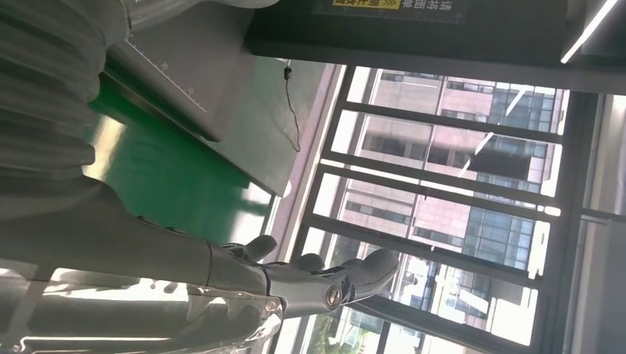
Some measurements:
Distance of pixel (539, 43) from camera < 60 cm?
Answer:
yes
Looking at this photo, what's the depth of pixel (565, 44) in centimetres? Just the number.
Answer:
32.8
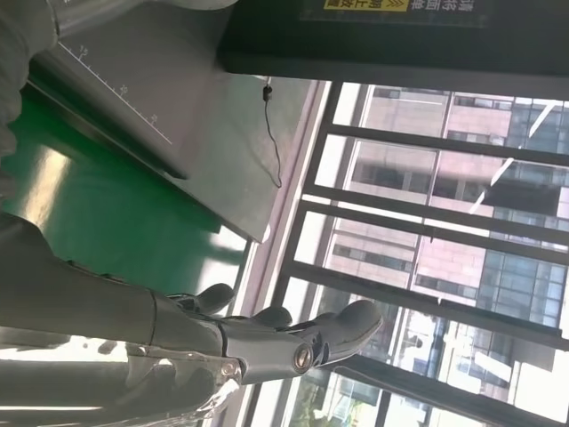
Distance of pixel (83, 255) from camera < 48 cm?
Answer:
yes
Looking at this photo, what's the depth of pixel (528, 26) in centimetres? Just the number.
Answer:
34.5
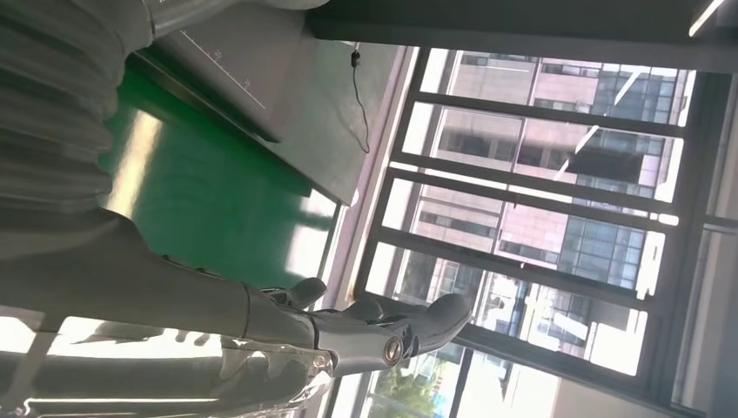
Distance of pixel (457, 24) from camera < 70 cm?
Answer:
yes
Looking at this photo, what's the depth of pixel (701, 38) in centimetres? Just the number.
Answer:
31.8
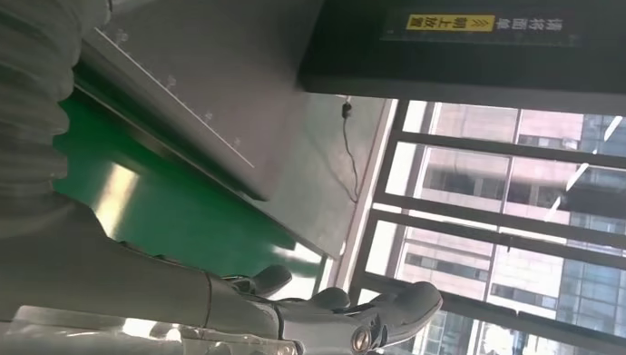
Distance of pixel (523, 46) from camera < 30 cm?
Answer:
no
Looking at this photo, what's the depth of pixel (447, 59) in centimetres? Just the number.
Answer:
38.4
